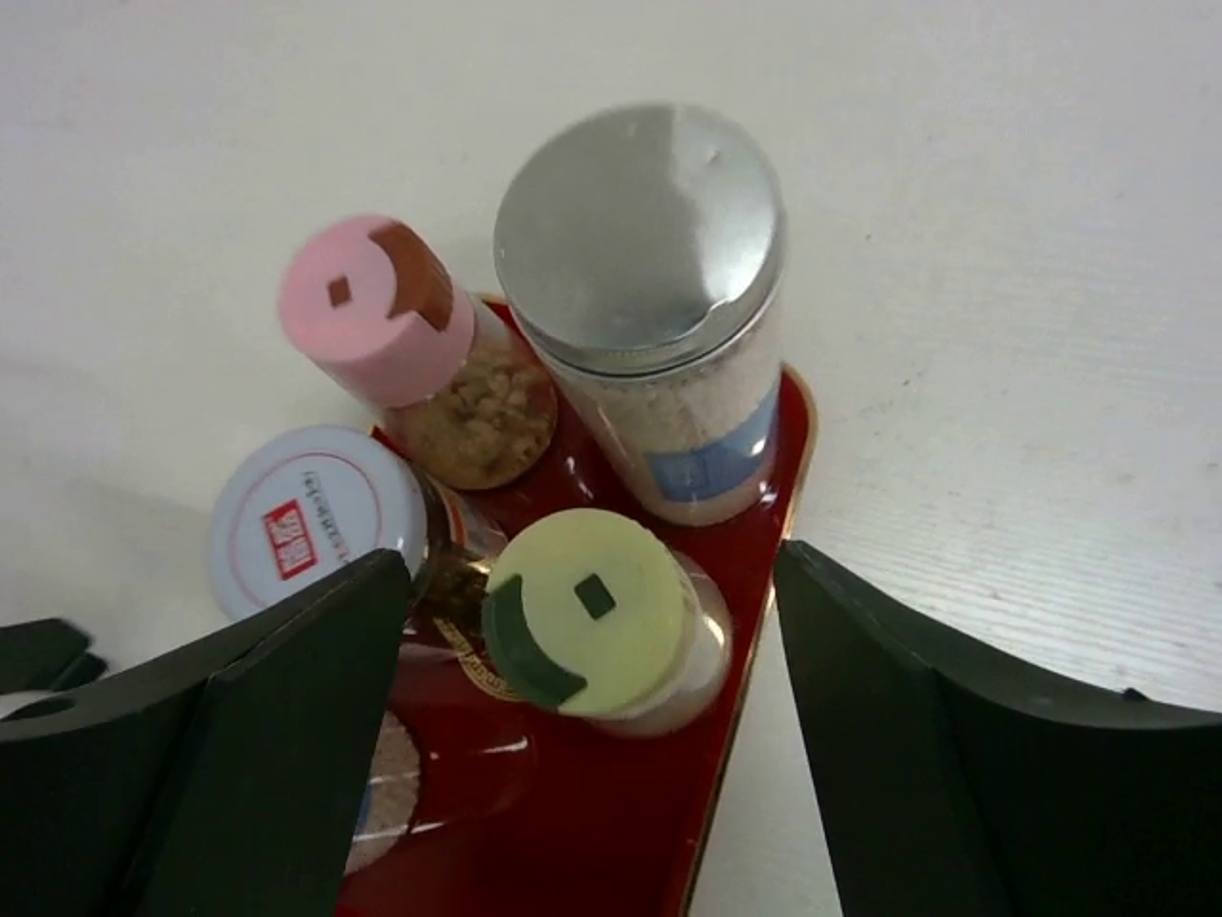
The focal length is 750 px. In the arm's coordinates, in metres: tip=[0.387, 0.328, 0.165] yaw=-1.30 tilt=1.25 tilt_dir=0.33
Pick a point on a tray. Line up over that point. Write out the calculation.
Tray: pixel (600, 839)
Going straight down, the gripper lands at: (612, 586)
Offset right in the picture ~ -0.029 m
Offset up in the picture ~ -0.062 m
Picture right, in the arm's axes = (cos(yaw), sin(yaw)) = (cos(-1.30), sin(-1.30)) = (0.267, -0.964)
Picture up, in the arm's axes = (-sin(yaw), cos(yaw)) = (0.964, 0.267)
Move = offset right * picture right + offset up * picture up = -0.029 * (0.267, -0.964) + (-0.062) * (0.964, 0.267) = (-0.068, 0.011) m
Target = tip + move = (0.387, 0.328) + (-0.068, 0.011) = (0.319, 0.339) m
Distance to move = sqrt((-0.068)**2 + 0.011**2) = 0.069 m
Lined up before moving (within 0.02 m)? 0.069 >= 0.02, so no
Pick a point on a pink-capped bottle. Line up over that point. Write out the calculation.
Pink-capped bottle: pixel (461, 392)
Going straight down, the gripper lands at: (612, 586)
Offset right in the picture ~ -0.057 m
Offset up in the picture ~ 0.075 m
Picture right, in the arm's axes = (cos(yaw), sin(yaw)) = (cos(-1.30), sin(-1.30)) = (0.267, -0.964)
Picture up, in the arm's axes = (-sin(yaw), cos(yaw)) = (0.964, 0.267)
Move = offset right * picture right + offset up * picture up = -0.057 * (0.267, -0.964) + 0.075 * (0.964, 0.267) = (0.057, 0.075) m
Target = tip + move = (0.387, 0.328) + (0.057, 0.075) = (0.444, 0.403) m
Distance to move = sqrt(0.057**2 + 0.075**2) = 0.094 m
Lined up before moving (within 0.02 m)? 0.094 >= 0.02, so no
